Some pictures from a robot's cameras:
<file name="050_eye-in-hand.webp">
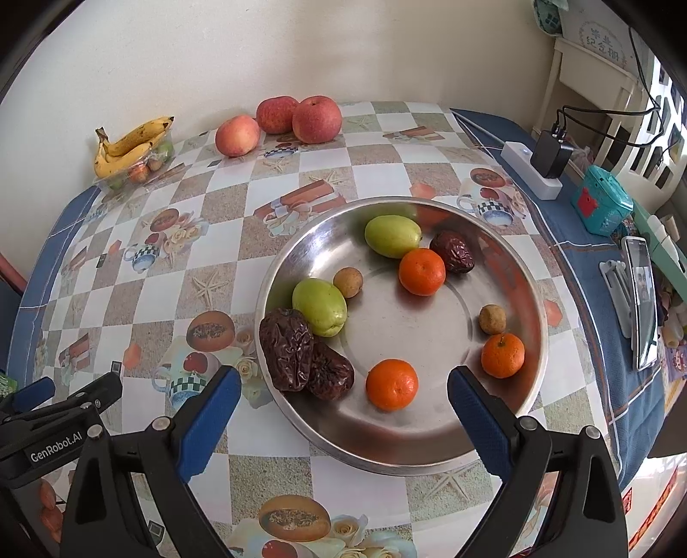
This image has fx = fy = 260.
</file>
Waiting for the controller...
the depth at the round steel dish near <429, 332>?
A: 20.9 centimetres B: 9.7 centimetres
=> A: 20.9 centimetres
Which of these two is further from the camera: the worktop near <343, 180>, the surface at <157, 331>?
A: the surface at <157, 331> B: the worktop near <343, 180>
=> B: the worktop near <343, 180>
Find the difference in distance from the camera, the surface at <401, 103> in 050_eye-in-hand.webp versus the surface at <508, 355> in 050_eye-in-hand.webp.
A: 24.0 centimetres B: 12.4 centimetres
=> A: 24.0 centimetres
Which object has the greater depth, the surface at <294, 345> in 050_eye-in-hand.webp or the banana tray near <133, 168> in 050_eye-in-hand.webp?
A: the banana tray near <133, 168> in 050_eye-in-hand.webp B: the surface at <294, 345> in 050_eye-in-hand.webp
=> A: the banana tray near <133, 168> in 050_eye-in-hand.webp
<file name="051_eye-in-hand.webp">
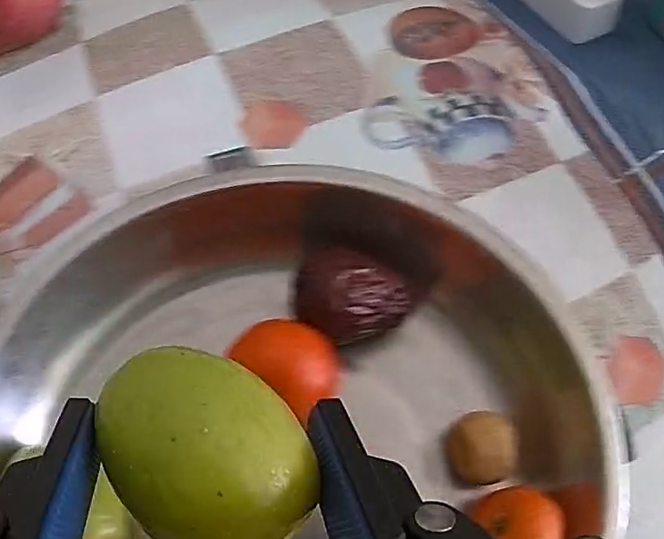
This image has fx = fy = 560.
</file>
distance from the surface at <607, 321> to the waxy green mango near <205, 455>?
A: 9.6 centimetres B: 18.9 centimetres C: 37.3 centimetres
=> B: 18.9 centimetres
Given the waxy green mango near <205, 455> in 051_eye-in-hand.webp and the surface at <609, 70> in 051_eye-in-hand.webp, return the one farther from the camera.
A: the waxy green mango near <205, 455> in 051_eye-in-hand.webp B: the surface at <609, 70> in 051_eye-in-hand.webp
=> B: the surface at <609, 70> in 051_eye-in-hand.webp
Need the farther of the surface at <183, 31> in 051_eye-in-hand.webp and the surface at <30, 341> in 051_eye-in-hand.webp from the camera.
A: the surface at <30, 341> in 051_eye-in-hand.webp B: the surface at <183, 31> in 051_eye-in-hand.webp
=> B: the surface at <183, 31> in 051_eye-in-hand.webp
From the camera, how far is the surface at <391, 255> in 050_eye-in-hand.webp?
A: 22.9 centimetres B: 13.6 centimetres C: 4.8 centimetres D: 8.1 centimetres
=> A: 22.9 centimetres
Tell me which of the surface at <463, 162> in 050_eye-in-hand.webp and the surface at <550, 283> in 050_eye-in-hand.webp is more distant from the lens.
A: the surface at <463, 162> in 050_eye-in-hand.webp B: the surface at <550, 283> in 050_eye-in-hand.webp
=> A: the surface at <463, 162> in 050_eye-in-hand.webp
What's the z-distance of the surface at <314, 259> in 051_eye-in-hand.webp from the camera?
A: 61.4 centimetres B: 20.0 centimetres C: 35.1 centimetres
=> B: 20.0 centimetres
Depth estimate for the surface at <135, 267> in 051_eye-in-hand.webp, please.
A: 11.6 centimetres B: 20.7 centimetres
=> B: 20.7 centimetres
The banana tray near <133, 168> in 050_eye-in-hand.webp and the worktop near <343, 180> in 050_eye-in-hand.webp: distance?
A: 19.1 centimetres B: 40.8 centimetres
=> B: 40.8 centimetres
